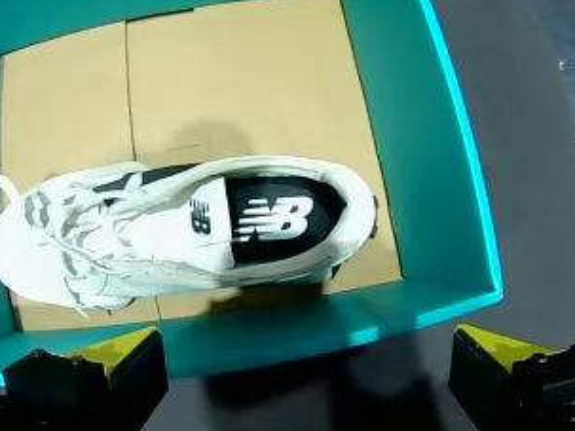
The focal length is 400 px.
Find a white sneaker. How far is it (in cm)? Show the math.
Position in the image: (112, 236)
Endpoints: (175, 168), (186, 291)
Size in the image = sqrt((186 - 175)**2 + (291 - 168)**2) = 123 px
True size ~ 7.3 cm
Distance = focal length * true size / size in the image = 400 * 7.3 / 123 = 23.7 cm
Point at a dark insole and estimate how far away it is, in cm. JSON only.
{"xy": [285, 217], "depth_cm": 28.0}
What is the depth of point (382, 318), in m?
0.21
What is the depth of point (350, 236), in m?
0.22
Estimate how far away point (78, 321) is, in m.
0.29
